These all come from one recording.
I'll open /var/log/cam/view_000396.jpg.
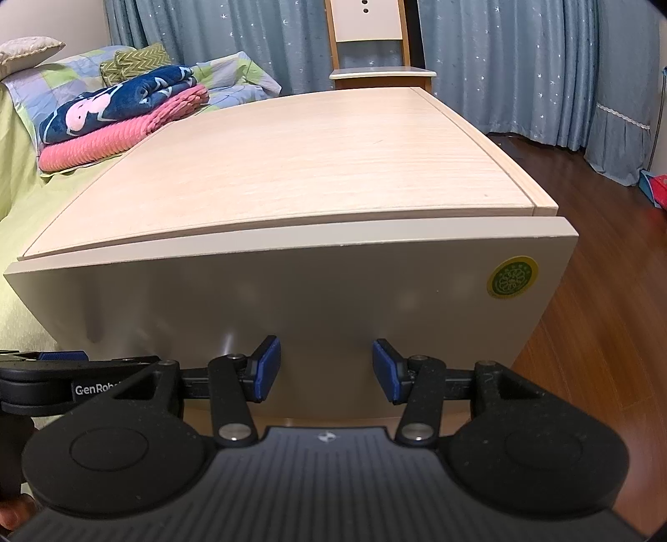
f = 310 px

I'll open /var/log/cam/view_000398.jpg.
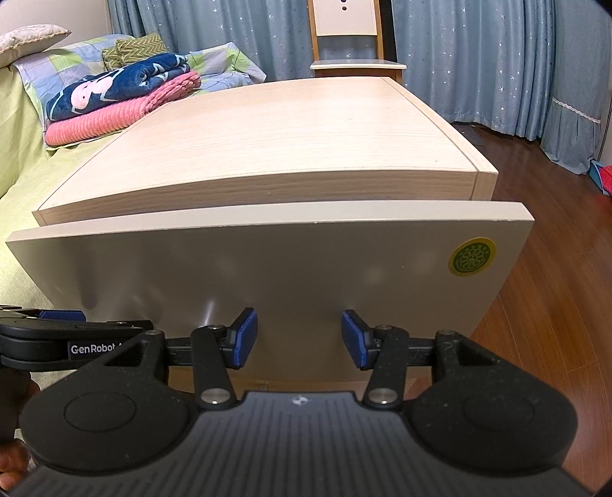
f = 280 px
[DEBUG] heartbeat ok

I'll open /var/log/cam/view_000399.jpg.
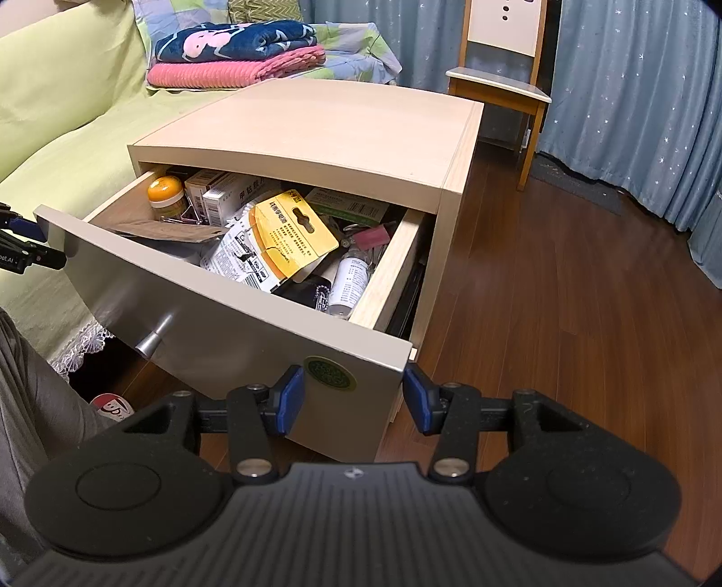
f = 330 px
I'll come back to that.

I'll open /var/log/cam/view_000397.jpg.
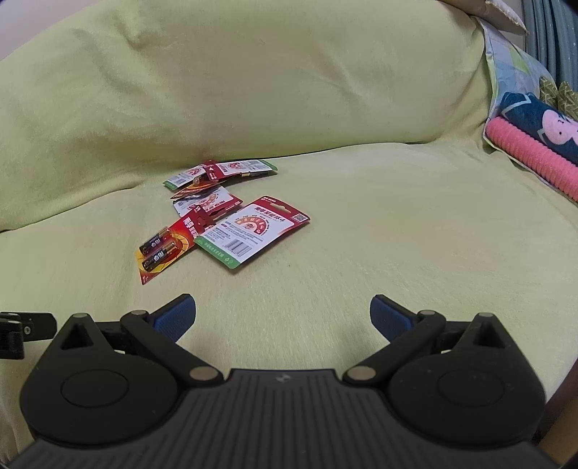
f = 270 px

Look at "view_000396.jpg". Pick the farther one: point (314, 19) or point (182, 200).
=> point (314, 19)
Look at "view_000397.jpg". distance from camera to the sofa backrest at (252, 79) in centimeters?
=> ~45 centimeters
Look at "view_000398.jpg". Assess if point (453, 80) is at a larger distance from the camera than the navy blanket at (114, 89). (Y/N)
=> Y
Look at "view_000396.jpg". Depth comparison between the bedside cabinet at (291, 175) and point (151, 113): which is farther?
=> point (151, 113)
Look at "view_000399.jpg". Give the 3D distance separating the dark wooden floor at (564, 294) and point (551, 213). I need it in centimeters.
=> ~45 centimeters
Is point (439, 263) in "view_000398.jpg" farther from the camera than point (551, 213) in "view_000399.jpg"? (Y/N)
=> N
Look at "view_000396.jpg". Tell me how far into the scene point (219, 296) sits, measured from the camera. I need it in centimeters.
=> ~12 centimeters
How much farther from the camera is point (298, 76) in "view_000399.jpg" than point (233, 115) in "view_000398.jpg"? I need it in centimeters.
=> 58 centimeters
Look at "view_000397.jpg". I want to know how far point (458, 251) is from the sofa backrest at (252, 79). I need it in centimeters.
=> ~45 centimeters
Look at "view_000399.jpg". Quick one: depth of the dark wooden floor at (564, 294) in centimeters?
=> ~81 centimeters
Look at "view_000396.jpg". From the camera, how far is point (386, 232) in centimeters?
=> ~11 centimeters
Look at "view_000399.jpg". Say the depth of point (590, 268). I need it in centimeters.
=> ~88 centimeters
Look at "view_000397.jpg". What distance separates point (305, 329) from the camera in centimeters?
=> ~21 centimeters
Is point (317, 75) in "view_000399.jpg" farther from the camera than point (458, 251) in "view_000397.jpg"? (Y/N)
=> Y
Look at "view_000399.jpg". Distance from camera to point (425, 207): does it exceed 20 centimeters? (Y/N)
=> Y
